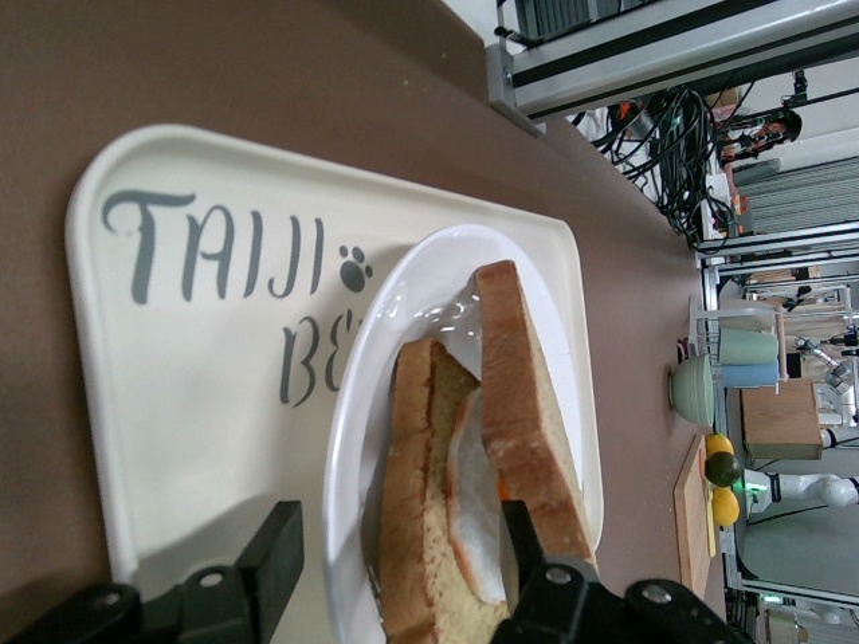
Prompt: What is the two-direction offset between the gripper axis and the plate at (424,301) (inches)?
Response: Shift 0.2in to the right and 2.7in up.

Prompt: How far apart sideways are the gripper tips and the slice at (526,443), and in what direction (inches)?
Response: 1.5in to the right.

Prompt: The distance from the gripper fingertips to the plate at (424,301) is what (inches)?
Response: Approximately 4.0in.

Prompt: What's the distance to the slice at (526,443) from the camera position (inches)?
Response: Roughly 6.3in from the viewpoint.

